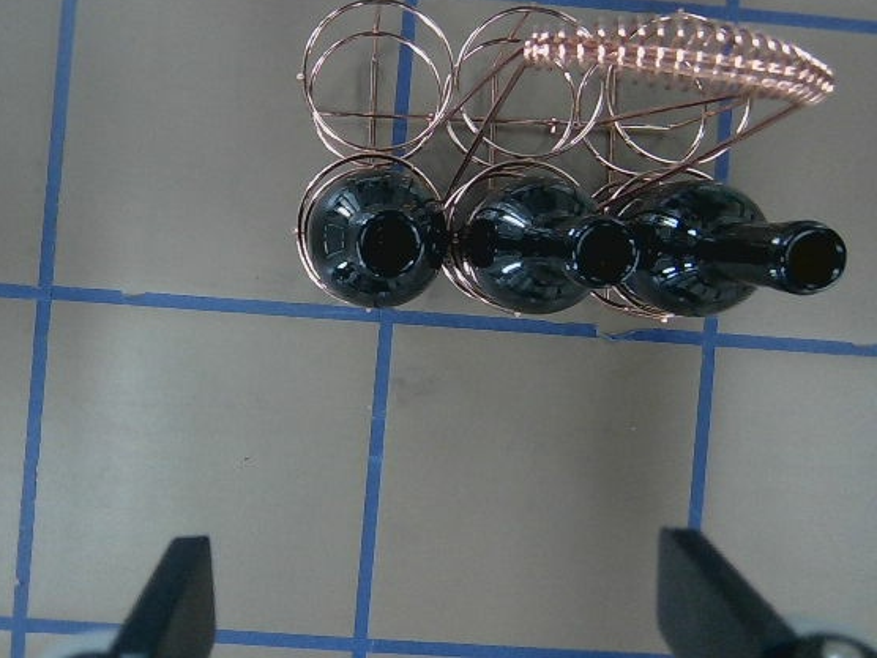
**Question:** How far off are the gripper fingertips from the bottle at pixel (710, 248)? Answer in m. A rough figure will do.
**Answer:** The separation between the fingertips and the bottle at pixel (710, 248) measures 0.24m.

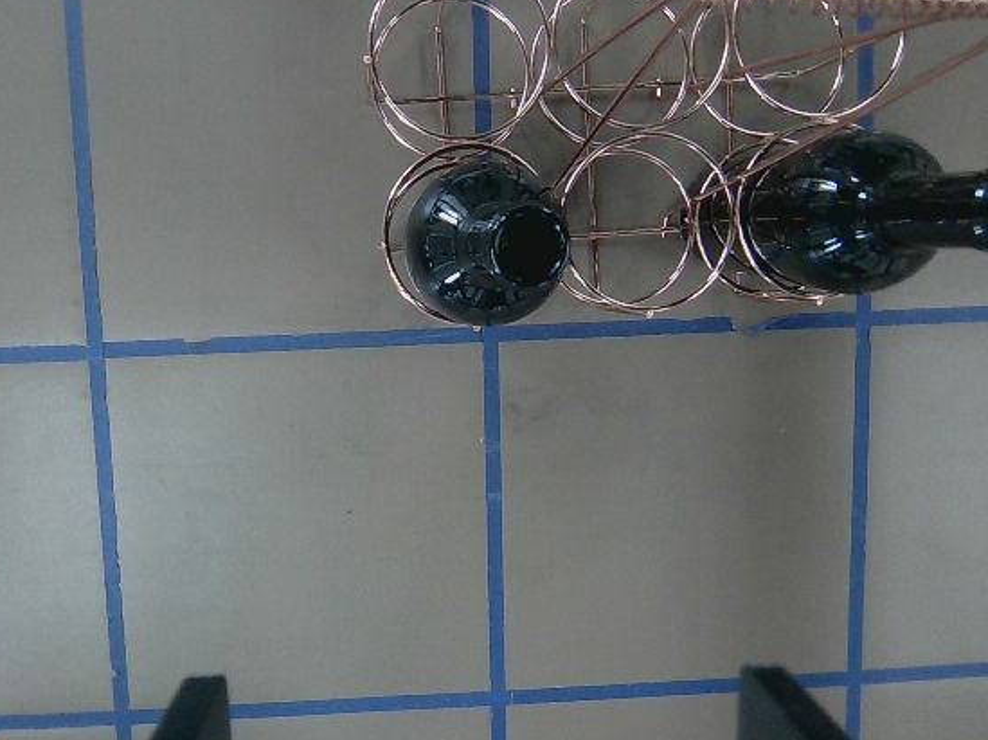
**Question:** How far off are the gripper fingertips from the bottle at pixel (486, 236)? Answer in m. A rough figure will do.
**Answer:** The separation between the fingertips and the bottle at pixel (486, 236) measures 0.15m.

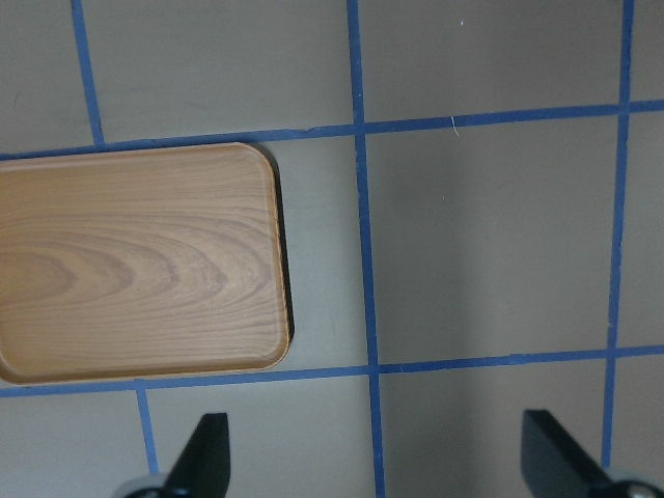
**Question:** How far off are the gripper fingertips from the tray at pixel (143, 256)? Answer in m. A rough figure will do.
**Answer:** The separation between the fingertips and the tray measures 0.37m.

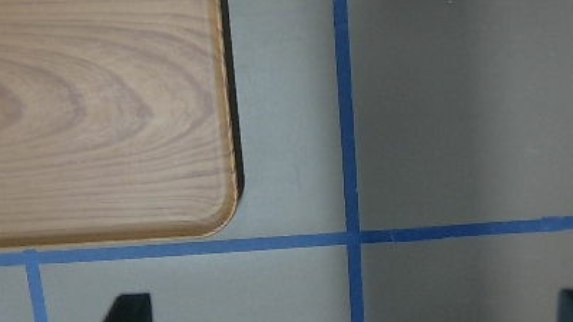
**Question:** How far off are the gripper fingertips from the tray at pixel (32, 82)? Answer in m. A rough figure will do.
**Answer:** The separation between the fingertips and the tray measures 0.37m.

